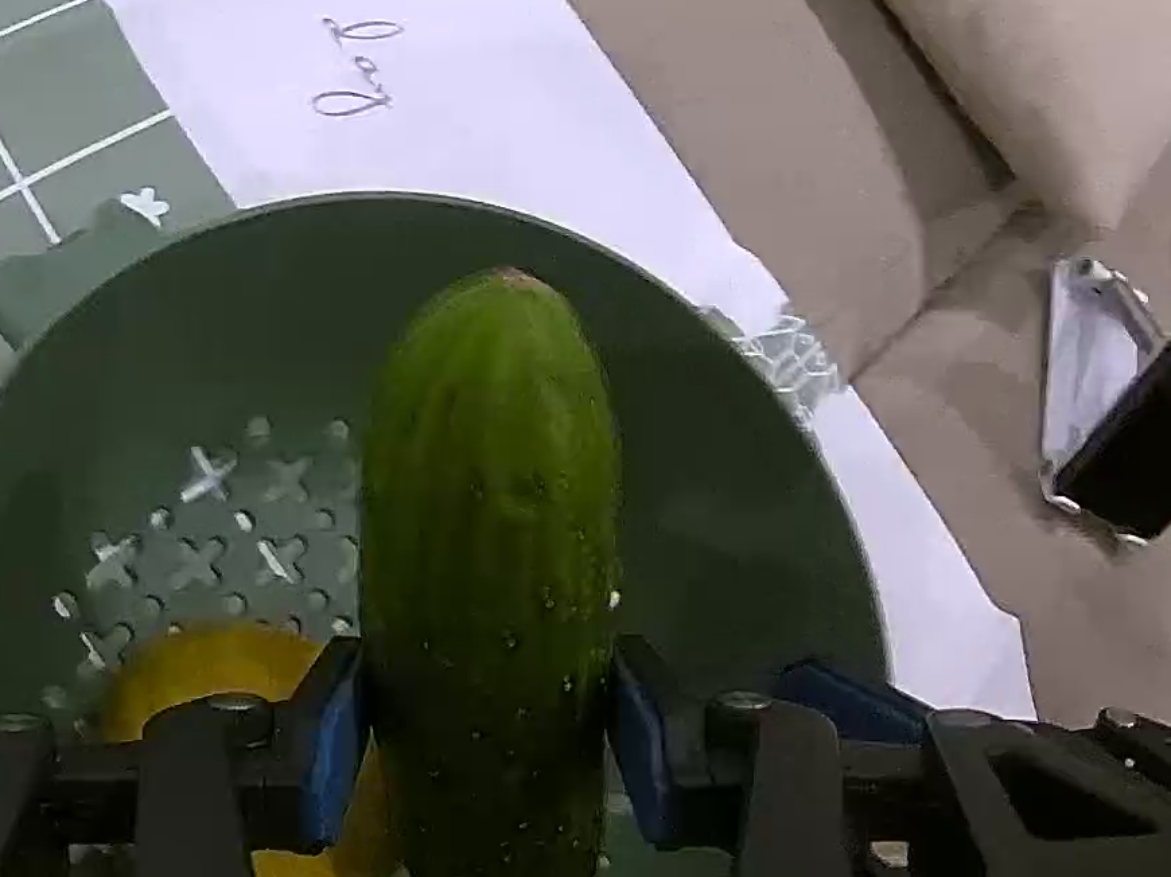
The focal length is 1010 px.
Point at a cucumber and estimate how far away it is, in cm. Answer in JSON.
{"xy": [489, 503], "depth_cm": 10.9}
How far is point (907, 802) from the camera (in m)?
0.09
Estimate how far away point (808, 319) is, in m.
0.37
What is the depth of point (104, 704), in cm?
20.1
